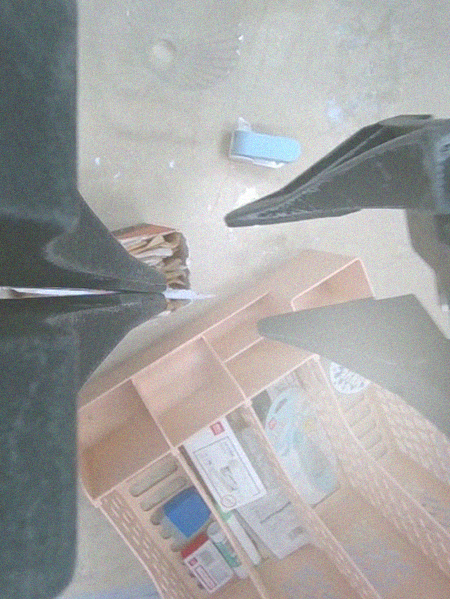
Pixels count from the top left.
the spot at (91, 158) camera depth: 424 mm
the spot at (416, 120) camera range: 156 mm
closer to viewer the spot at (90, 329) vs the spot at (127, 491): The spot at (90, 329)
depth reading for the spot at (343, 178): 157 mm
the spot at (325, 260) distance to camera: 473 mm
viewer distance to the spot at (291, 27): 468 mm
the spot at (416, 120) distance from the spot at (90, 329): 132 mm
